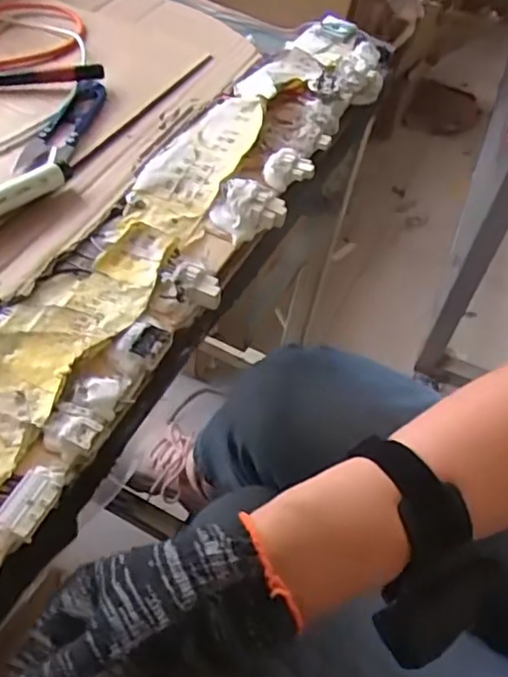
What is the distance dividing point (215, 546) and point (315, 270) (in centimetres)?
52.8

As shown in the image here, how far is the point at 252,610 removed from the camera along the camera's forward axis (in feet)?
0.888

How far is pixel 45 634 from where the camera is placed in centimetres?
27.9

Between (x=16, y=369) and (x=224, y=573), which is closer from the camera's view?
(x=224, y=573)

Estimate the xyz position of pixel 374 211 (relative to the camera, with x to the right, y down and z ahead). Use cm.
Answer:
(30.6, -32.3, 160.9)

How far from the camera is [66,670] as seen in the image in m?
0.249

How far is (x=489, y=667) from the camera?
1.429ft

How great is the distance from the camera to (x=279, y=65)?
55.0 centimetres

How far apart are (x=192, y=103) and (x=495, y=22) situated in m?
1.802

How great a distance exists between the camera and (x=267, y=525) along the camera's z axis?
289 mm

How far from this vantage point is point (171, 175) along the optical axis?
0.439 meters

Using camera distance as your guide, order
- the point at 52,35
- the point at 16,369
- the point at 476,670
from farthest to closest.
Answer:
the point at 52,35
the point at 476,670
the point at 16,369

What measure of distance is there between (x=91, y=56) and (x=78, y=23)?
0.069 meters

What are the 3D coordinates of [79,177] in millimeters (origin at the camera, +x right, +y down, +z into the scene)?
(-120, -111, 434)

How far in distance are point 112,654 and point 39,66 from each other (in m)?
0.457

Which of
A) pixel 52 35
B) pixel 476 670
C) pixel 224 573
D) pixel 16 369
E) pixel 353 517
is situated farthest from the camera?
pixel 52 35

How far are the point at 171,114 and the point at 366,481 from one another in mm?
333

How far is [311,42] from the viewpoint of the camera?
0.595m

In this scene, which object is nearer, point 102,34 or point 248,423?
point 248,423

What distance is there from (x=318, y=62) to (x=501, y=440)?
0.374 meters

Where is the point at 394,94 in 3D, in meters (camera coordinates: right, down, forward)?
(0.368, -0.640, 1.647)

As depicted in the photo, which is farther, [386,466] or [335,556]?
[386,466]

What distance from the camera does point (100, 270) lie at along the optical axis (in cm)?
38.2
